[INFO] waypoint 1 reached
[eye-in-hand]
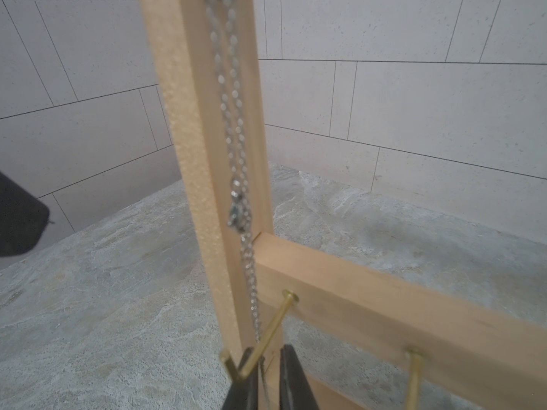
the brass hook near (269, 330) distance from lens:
3 inches
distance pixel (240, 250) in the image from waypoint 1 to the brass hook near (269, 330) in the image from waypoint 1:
1 inch
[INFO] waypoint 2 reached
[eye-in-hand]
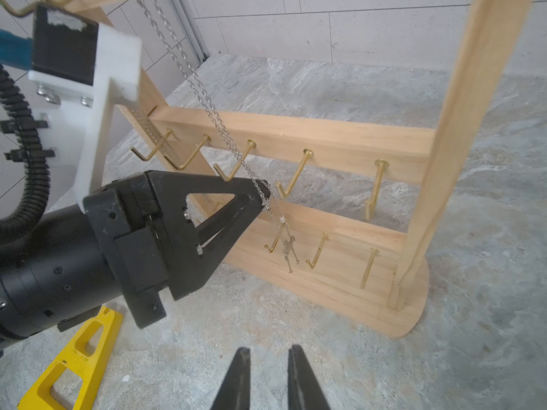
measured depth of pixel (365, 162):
5 inches
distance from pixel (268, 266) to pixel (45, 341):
13 inches
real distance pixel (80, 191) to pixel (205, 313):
9 inches
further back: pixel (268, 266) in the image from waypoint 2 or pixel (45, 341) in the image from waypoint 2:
pixel (45, 341) in the image from waypoint 2
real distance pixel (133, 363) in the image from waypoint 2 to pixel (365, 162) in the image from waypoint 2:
13 inches
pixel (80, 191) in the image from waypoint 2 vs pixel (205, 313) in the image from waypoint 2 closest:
pixel (80, 191) in the image from waypoint 2
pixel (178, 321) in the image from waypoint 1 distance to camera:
11 inches
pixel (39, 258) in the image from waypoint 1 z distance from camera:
15 inches
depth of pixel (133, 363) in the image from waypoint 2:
12 inches
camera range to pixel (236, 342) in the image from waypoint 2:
11 inches
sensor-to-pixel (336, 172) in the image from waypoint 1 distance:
21 inches
